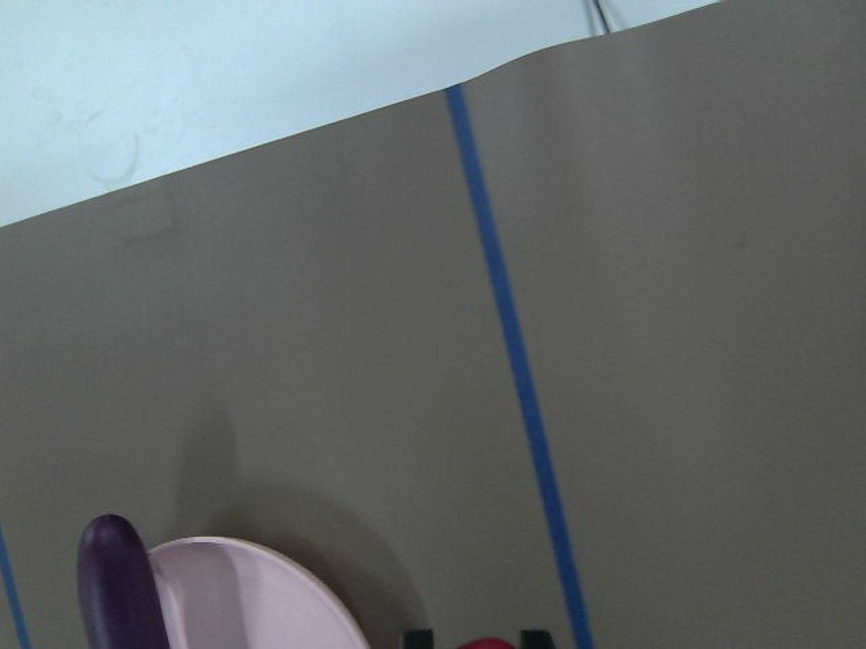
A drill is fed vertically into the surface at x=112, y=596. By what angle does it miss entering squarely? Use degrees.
24
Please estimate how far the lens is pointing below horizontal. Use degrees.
73
